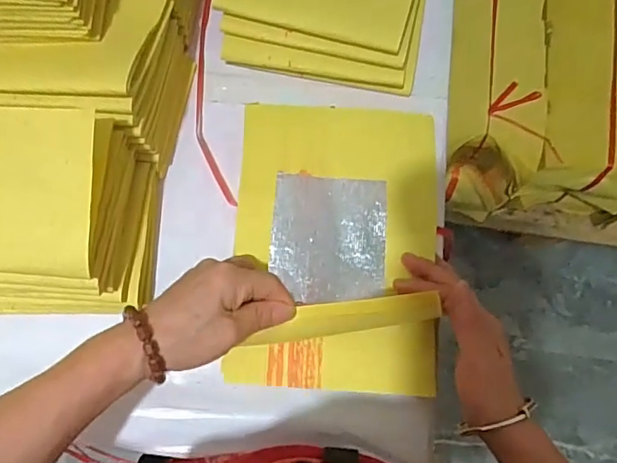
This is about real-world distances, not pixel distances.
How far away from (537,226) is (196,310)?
1.121 metres

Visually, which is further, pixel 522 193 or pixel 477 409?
pixel 522 193

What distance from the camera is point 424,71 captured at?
49.3 cm

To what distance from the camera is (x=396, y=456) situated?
1.326 feet

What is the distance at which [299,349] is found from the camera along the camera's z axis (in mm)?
407

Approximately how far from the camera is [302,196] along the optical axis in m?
0.429

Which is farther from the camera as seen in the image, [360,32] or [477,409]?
[360,32]

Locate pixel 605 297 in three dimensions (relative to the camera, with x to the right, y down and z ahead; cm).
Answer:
(73.3, 16.3, 136.8)

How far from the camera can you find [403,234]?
43.1 cm

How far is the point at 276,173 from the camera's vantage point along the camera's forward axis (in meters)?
0.436

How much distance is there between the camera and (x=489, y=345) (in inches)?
14.57

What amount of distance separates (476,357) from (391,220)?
0.123 meters

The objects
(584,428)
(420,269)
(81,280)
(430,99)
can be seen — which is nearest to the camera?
(81,280)

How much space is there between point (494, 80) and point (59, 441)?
97.4cm

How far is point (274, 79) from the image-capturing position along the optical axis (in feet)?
1.636

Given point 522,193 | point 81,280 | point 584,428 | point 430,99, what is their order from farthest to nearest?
1. point 584,428
2. point 522,193
3. point 430,99
4. point 81,280

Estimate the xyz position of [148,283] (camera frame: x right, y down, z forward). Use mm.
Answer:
(-129, 42, 424)

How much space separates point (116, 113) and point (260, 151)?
0.121 m

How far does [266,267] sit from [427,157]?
0.158m

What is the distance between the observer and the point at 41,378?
30.5 cm

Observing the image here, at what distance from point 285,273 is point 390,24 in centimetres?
22.1

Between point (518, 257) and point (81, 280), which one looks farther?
point (518, 257)

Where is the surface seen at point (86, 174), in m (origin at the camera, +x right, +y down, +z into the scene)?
(-0.142, -0.036, 0.336)
